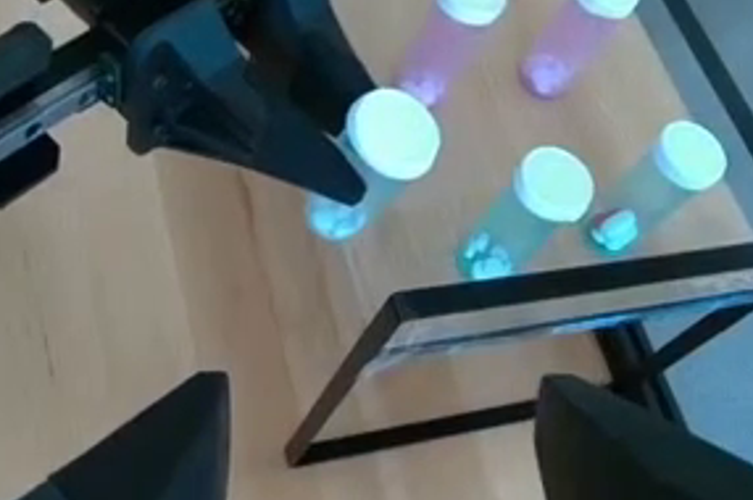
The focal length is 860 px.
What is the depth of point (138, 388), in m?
0.440
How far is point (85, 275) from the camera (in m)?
0.462
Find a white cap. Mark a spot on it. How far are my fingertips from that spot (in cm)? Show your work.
Where the fingertips would meet: pixel (381, 419), depth ~ 10.9 cm
White cap: pixel (554, 180), depth ~ 29.2 cm
Ahead = object depth - fingertip depth = 29.2 - 10.9 = 18.3 cm
Right of the fingertips ~ 7.7 cm
Down from the fingertips ~ -5.1 cm
Straight-line distance = sqrt(ahead**2 + right**2 + down**2) = sqrt(18.3**2 + 7.7**2 + (-5.1)**2) = 20.5 cm
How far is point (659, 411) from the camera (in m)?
0.487
